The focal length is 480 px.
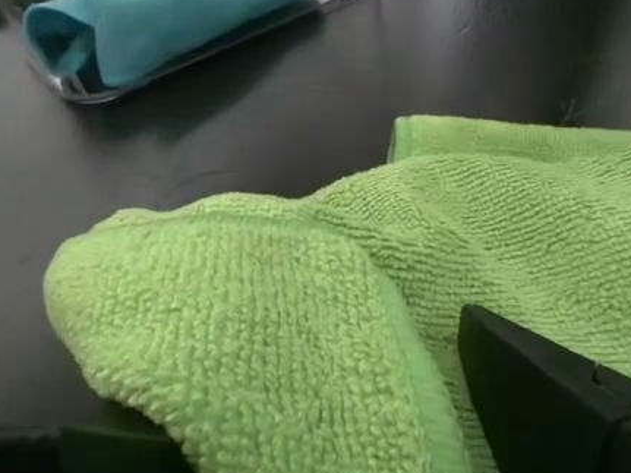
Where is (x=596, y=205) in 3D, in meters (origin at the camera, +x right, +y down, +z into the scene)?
(0.081, -0.009, 0.135)

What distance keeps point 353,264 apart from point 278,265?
16mm

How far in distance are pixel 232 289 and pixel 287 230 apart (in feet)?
0.073

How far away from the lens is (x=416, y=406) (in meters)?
0.075

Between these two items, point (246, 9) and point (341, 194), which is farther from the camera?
point (246, 9)

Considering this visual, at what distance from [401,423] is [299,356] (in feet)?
0.064

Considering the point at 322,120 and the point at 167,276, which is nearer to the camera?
the point at 167,276

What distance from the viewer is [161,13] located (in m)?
0.266

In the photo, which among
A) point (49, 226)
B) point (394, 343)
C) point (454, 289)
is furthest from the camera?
point (49, 226)

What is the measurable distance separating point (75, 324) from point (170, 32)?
23.0 cm

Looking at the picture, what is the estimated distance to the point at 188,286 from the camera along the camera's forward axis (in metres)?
0.087

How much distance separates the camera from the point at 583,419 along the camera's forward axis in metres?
0.062

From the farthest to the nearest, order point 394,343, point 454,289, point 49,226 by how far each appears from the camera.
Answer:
1. point 49,226
2. point 454,289
3. point 394,343

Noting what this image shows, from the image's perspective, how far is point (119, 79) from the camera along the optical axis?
27.1 cm

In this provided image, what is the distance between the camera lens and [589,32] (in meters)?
0.256

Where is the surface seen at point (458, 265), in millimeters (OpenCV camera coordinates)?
(38, 8, 123)

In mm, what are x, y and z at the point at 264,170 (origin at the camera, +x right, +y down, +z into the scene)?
(-22, -29, 208)

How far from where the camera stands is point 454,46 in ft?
0.876

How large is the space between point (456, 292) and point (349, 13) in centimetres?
26.1

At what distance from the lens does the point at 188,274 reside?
0.090 m

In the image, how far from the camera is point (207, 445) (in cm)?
6.3

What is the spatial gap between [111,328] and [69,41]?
256 millimetres

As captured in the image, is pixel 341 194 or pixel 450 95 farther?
pixel 450 95
